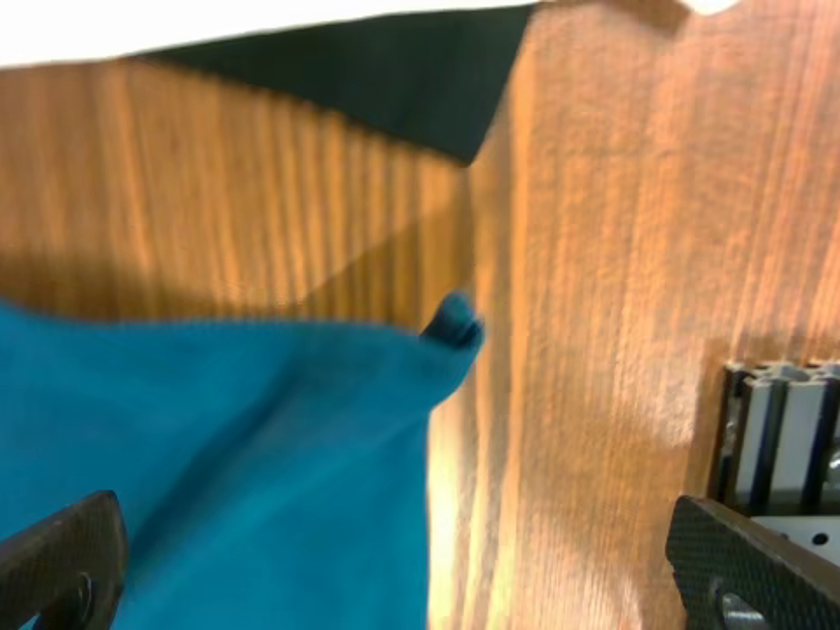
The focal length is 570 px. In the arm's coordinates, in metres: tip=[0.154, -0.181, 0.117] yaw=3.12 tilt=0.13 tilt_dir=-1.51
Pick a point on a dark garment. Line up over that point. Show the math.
Dark garment: pixel (408, 69)
Spot straight below the gripper: (413, 339)
Gap right in the picture ≈ -0.003 m
Gap up in the picture ≈ 0.083 m
Picture right, in the arm's axes = (cos(yaw), sin(yaw)) = (cos(3.12), sin(3.12)) = (-1.000, 0.022)
Picture up, in the arm's axes = (-sin(yaw), cos(yaw)) = (-0.022, -1.000)
Move = gap right × picture right + gap up × picture up = -0.003 × (-1.000, 0.022) + 0.083 × (-0.022, -1.000) = (0.001, -0.083) m
Goal = tip + move = (0.154, -0.181) + (0.001, -0.083) = (0.155, -0.264) m
Distance to move = √(0.001² + (-0.083)²) = 0.083 m
Lined up before moving (within 0.02 m)? 0.083 ≥ 0.02, so no
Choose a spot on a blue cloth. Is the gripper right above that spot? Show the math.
Blue cloth: pixel (245, 422)
Spot straight below the gripper: (413, 339)
Gap right in the picture ≈ -0.067 m
Gap up in the picture ≈ -0.047 m
Picture right, in the arm's axes = (cos(yaw), sin(yaw)) = (cos(3.12), sin(3.12)) = (-1.000, 0.022)
Picture up, in the arm's axes = (-sin(yaw), cos(yaw)) = (-0.022, -1.000)
Move = gap right × picture right + gap up × picture up = -0.067 × (-1.000, 0.022) + (-0.047) × (-0.022, -1.000) = (0.068, 0.046) m
Goal = tip + move = (0.154, -0.181) + (0.068, 0.046) = (0.222, -0.135) m
Distance to move = √(0.068² + 0.046²) = 0.082 m
Lined up (within 0.02 m)? 0.082 ≥ 0.02, so no
